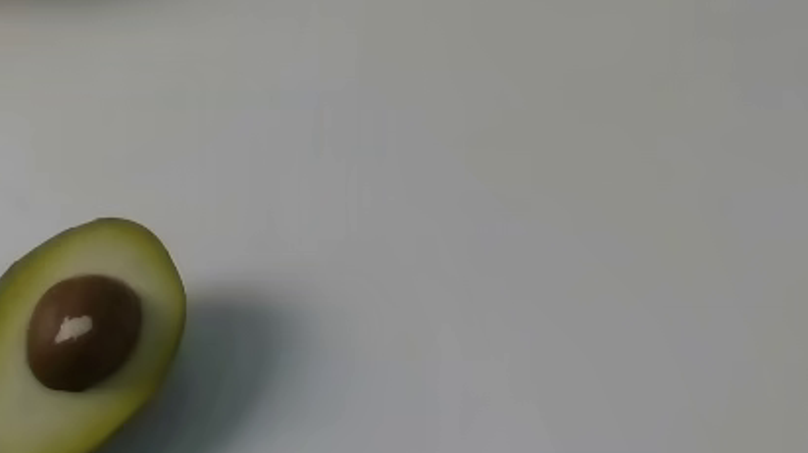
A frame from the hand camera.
Prompt: Guess how far the brown pit is from the lens. In mm, please.
Response: 377

Prompt: how wide would u say the brown pit is
In mm, please.
Response: 35

